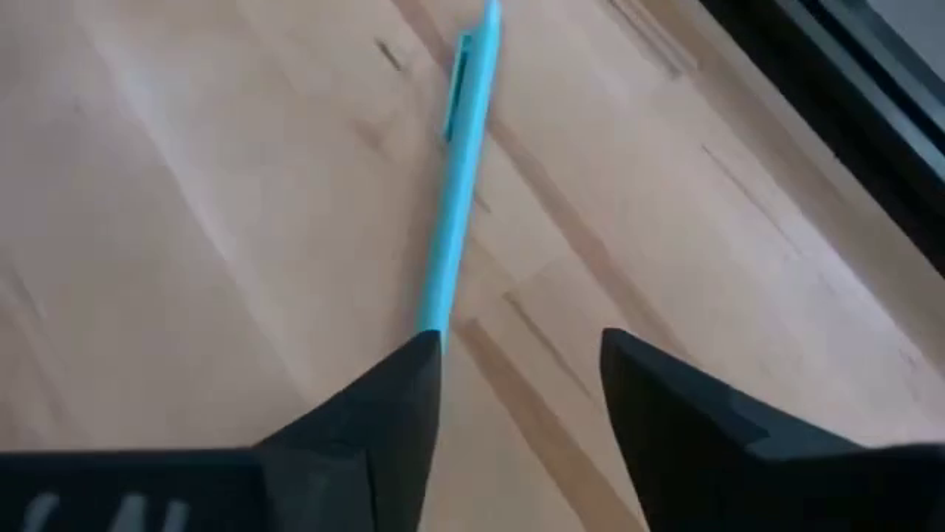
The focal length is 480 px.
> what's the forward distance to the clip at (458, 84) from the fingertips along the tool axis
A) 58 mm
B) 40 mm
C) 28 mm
A
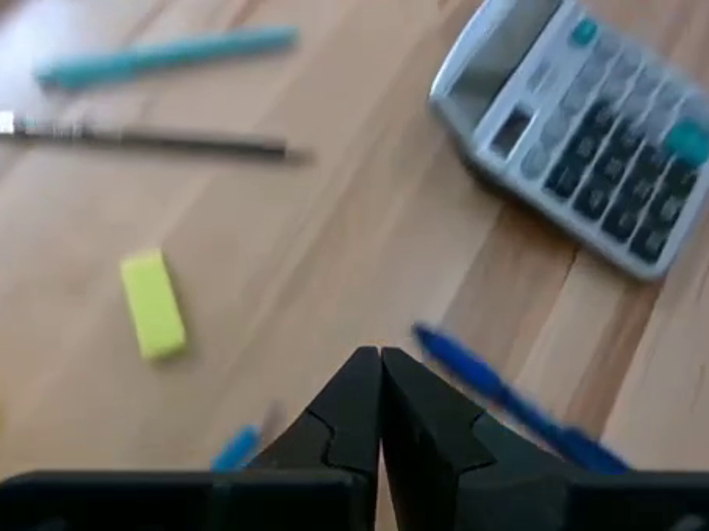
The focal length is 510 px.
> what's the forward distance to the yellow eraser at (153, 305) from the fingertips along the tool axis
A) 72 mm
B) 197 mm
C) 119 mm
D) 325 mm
C
